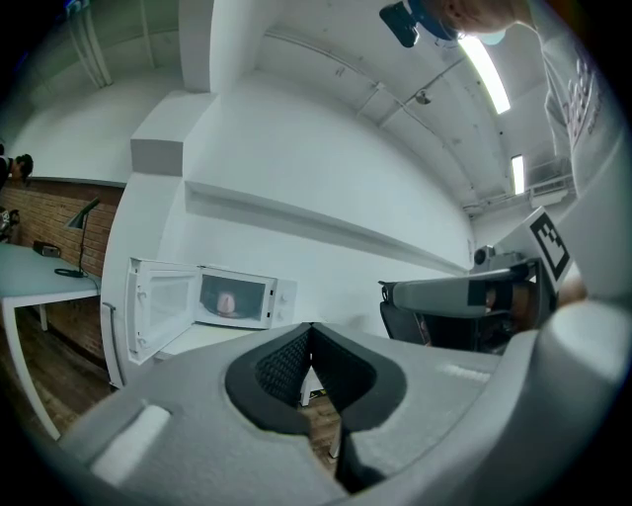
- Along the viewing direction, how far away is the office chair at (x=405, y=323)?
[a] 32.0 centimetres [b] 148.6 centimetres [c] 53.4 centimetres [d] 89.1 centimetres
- d
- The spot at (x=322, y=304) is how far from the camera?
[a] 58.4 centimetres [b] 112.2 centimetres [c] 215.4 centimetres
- b
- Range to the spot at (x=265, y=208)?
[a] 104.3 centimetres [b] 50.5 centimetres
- a
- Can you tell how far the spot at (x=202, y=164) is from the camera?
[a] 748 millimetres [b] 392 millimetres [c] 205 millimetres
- a
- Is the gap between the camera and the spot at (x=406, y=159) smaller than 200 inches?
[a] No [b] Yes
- b
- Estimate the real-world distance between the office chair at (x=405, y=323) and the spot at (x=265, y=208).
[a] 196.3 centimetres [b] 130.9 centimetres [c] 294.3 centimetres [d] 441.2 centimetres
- b
